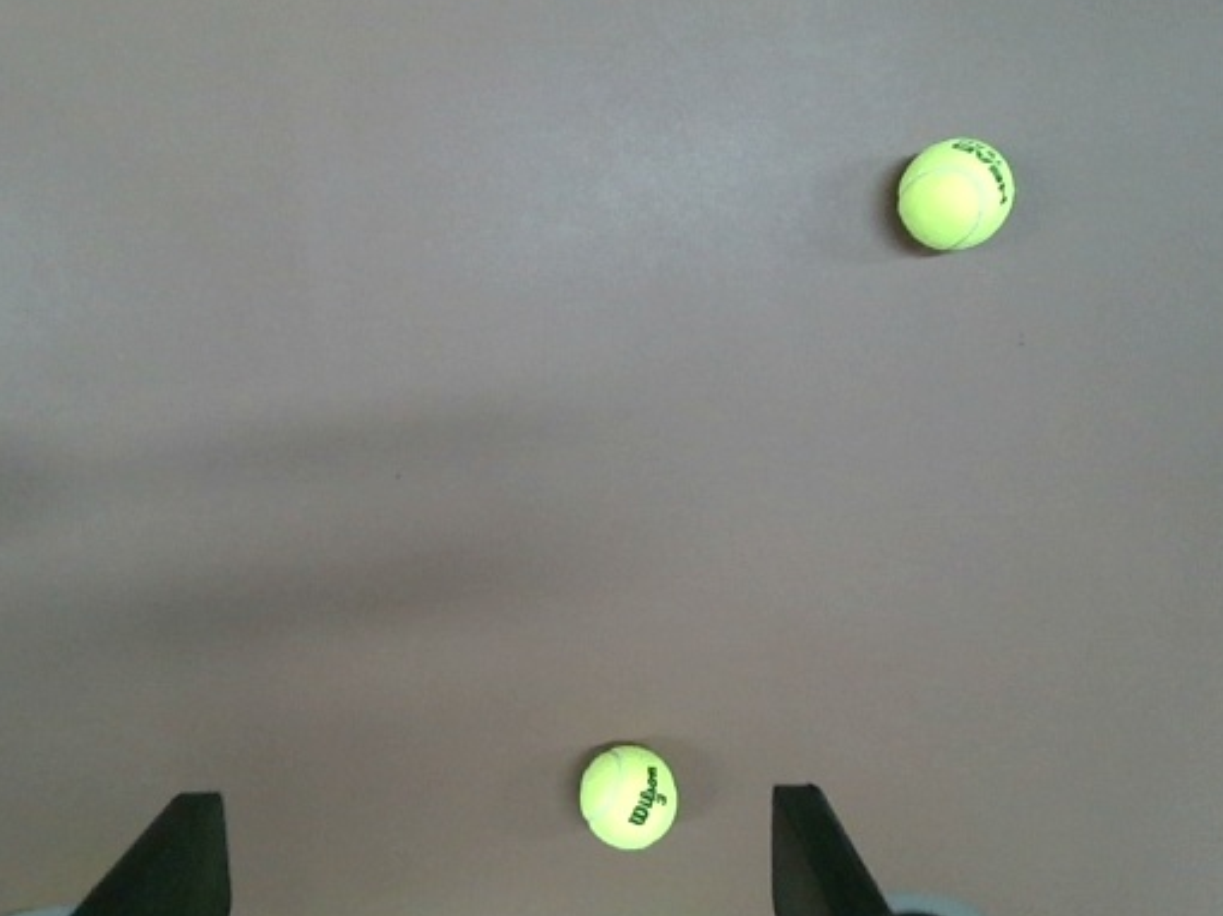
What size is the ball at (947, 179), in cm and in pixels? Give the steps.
Actual size ≈ 6.5 cm
Opposite edges: (931, 146), (979, 242)
Apparent size = √((979 - 931)² + (242 - 146)²) = 107 px
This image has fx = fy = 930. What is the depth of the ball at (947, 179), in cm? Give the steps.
Distance from the camera = focal length · actual size / apparent size = 930 · 6.5 / 107 = 56.5 cm
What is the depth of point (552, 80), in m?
0.583
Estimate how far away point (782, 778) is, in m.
0.686
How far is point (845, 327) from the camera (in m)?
0.617
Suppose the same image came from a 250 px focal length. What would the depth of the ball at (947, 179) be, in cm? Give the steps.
Distance from the camera = focal length · actual size / apparent size = 250 · 6.5 / 107 = 15.2 cm
